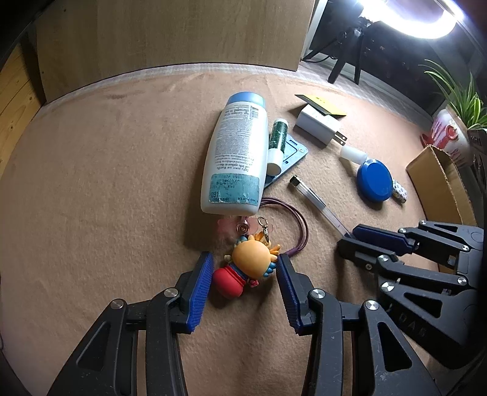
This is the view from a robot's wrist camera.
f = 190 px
> The round blue lid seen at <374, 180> is not as close as the white bottle seen at <236, 164> to which side edge of the photo, right or left?
a: right b: left
b
> In a copy of this image mirrored left-to-right, is the white bottle seen at <236, 164> to the left or right of the round blue lid?
a: right b: left
a
> Would the round blue lid need a longer hook than the orange toy figure keychain to pull it in to the camera?
a: no b: yes
b
> If you set aside whichever of the orange toy figure keychain and the round blue lid is farther from the camera, is the round blue lid what remains?
a: no b: yes
a
